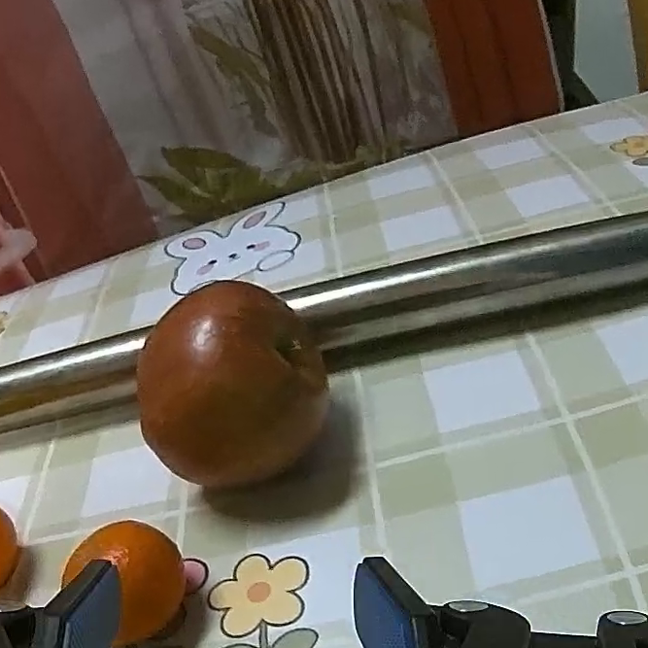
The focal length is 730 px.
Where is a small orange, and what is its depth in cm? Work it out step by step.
Location: (148, 563)
Edges: (94, 531), (166, 623)
Span in pixels = √((166 - 94)² + (623 - 531)²) = 117 px
True span ≈ 3.3 cm
Depth = focal length · true span / span in pixels = 730 · 3.3 / 117 = 20.6 cm
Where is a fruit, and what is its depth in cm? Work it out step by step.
Location: (233, 384)
Edges: (221, 281), (242, 485)
Span in pixels = √((242 - 221)² + (485 - 281)²) = 205 px
True span ≈ 6.3 cm
Depth = focal length · true span / span in pixels = 730 · 6.3 / 205 = 22.4 cm
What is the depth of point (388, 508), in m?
0.214
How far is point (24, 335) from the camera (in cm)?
39.4
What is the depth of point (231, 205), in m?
0.627
